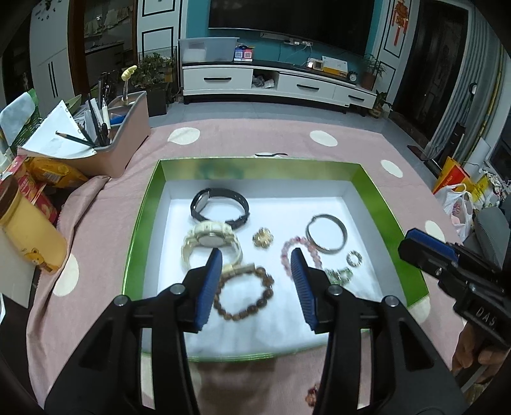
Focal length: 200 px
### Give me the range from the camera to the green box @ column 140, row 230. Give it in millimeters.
156 millimeters

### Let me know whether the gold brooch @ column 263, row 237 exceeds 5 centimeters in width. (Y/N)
N

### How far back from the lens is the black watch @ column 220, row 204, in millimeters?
267 millimeters

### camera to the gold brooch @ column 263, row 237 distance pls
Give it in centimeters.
22.9 centimeters

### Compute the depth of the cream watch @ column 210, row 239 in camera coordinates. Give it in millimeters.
203 millimeters

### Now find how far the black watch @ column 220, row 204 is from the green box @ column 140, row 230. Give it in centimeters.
12.7 centimeters

